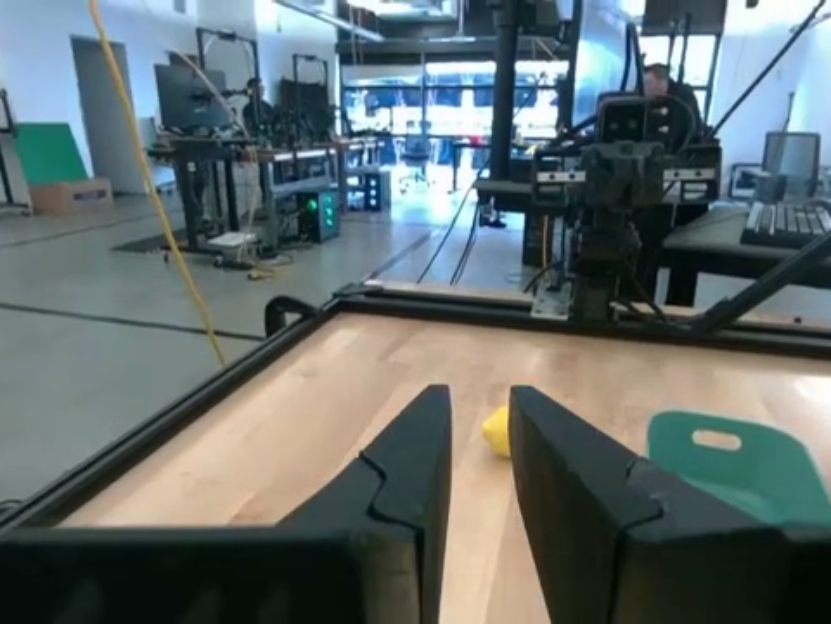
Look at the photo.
[request] Say whether the arm needs to shift left or right to align with the teal tupperware at (734, 467).
[reply] right
[request] Would the teal tupperware at (734, 467) remain out ahead of the end effector after it moves 60 cm forward?
[reply] no
